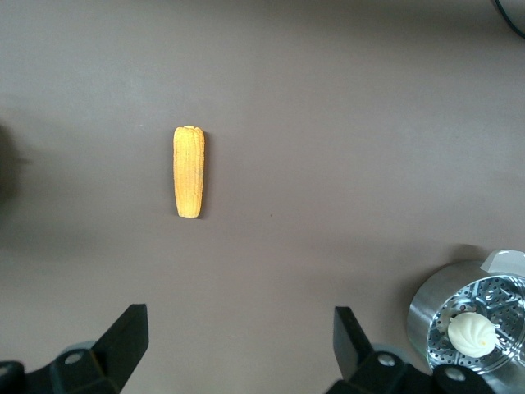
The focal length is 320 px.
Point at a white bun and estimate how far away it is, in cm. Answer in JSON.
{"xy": [473, 331], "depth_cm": 56.9}
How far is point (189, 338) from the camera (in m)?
0.610
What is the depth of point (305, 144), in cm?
56.1
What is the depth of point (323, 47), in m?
0.539
